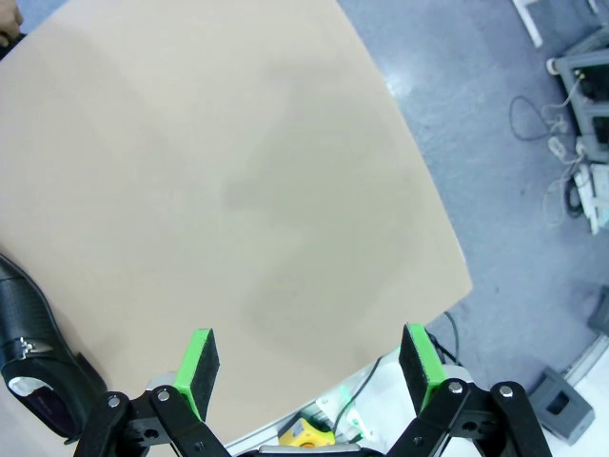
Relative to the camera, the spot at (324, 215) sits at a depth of 38.3 centimetres.
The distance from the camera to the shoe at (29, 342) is 27.7 centimetres.
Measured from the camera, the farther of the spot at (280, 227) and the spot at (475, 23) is the spot at (475, 23).
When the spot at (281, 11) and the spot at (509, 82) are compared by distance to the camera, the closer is the spot at (281, 11).
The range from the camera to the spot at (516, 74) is 135.1 centimetres.
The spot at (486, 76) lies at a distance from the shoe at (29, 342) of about 176.1 centimetres.
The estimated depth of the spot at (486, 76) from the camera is 132.4 centimetres.
